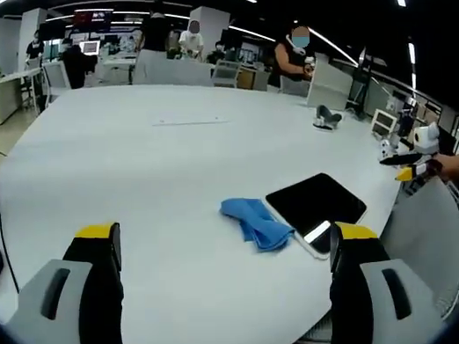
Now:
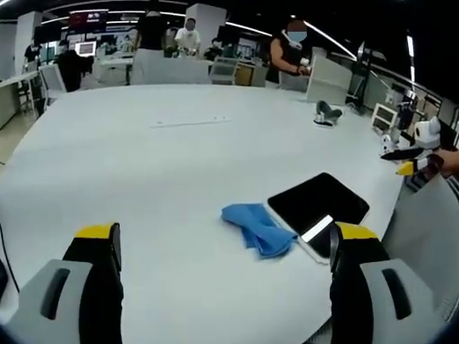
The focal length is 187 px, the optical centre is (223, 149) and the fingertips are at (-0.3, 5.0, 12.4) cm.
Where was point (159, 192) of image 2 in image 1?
[159, 187]
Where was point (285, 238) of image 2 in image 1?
[282, 232]
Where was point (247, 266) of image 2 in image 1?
[245, 261]
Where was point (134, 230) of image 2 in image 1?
[134, 224]
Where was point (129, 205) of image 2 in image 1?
[129, 199]
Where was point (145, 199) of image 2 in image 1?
[145, 194]
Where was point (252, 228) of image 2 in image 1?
[250, 222]
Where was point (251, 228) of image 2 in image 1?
[250, 221]
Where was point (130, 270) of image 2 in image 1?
[130, 268]
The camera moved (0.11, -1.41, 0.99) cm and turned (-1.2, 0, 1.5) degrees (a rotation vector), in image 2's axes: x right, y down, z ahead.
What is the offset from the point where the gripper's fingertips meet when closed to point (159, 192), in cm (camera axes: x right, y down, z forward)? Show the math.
Match in image 1: (159, 187)
Lens distortion: small
With the camera's turn undone = (159, 187) rotated by (1.2, 0, -1.5) degrees = (160, 185)
Parallax in y = 185 - 192 = -7 px, too small to triangulate
Depth: about 32.2 cm
Right of the camera: about -11.6 cm
Down from the camera: about 7.9 cm
From the fingertips = (right, down, depth) - fingertips = (-11.6, 7.9, 32.2) - (-0.3, 5.0, 12.4) = (-11.3, 2.9, 19.8) cm
If I closed now, would that point be between the fingertips? no
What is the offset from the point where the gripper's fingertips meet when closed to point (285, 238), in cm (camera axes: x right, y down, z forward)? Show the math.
Match in image 1: (282, 232)
Lens distortion: too large to triangulate
Depth: about 23.6 cm
Right of the camera: about 9.0 cm
Down from the camera: about 12.9 cm
From the fingertips = (right, down, depth) - fingertips = (9.0, 12.9, 23.6) - (-0.3, 5.0, 12.4) = (9.3, 7.9, 11.2) cm
If I closed now, would that point be between the fingertips? no
